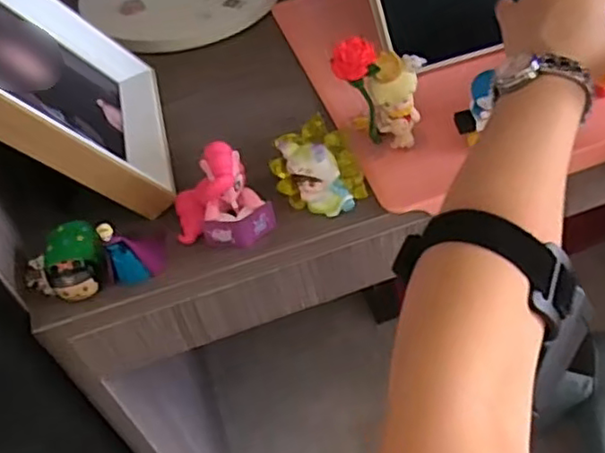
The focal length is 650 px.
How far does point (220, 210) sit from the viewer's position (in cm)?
44.8

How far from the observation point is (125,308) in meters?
0.47

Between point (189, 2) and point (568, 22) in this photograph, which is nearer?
point (568, 22)

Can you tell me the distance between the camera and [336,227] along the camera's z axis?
0.48m

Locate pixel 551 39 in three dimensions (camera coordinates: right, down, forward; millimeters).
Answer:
(151, -113, 388)

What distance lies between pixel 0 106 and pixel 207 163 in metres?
0.13

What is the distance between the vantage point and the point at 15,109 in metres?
0.41

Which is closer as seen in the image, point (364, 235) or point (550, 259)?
point (550, 259)

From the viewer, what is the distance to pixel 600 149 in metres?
0.51

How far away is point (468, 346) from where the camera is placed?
246mm

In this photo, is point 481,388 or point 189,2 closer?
point 481,388

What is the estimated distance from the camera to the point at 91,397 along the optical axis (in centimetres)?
51.7

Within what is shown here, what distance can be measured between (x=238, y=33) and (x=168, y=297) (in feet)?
0.97

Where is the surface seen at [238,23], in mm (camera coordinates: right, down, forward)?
(-62, -199, 645)

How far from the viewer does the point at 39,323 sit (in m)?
0.45

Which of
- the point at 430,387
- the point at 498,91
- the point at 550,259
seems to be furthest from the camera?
the point at 498,91

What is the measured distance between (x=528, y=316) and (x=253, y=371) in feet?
3.15

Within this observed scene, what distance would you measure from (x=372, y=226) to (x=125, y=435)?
28.2cm

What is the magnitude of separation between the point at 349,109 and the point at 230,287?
0.18 meters

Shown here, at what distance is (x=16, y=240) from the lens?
48.5 cm

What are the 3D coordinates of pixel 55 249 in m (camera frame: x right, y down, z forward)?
(-0.166, 0.015, 0.449)

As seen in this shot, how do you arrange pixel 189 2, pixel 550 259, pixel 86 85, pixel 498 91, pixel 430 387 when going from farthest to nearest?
pixel 189 2
pixel 86 85
pixel 498 91
pixel 550 259
pixel 430 387

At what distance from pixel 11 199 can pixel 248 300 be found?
7.40 inches
